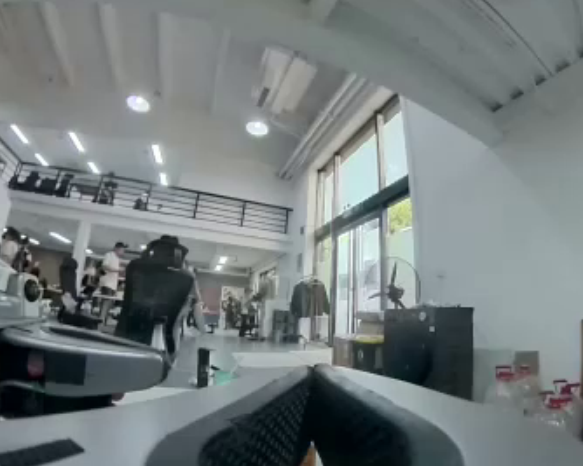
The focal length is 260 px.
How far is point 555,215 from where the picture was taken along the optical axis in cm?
158.3

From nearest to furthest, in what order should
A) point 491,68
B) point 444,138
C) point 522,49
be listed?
point 522,49, point 491,68, point 444,138

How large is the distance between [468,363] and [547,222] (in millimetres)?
1371

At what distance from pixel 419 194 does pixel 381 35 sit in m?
2.182

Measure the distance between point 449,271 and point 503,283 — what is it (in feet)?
2.178

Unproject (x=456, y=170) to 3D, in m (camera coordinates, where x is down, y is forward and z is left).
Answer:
(-0.745, 2.701, -1.907)

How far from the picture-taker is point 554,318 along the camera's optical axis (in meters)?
1.453

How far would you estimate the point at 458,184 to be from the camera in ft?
8.710

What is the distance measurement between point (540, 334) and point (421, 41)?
8.158 feet

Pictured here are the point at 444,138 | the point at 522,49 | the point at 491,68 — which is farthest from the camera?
the point at 444,138

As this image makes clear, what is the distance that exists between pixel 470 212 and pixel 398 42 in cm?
184.2

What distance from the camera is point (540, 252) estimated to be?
5.504ft

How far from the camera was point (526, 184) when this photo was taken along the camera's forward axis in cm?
187.6

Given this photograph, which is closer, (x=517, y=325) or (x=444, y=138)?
(x=517, y=325)

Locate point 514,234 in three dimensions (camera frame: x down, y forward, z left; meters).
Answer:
(0.008, 1.944, -2.020)

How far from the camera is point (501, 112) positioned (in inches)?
79.55

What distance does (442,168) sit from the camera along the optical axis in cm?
291.6

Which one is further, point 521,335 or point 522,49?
point 521,335

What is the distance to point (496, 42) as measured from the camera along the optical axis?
138.6cm

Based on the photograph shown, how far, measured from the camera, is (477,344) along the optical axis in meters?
2.079

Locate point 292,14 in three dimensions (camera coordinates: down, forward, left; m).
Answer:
(-1.516, 1.545, 0.021)

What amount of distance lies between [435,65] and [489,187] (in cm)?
135.6
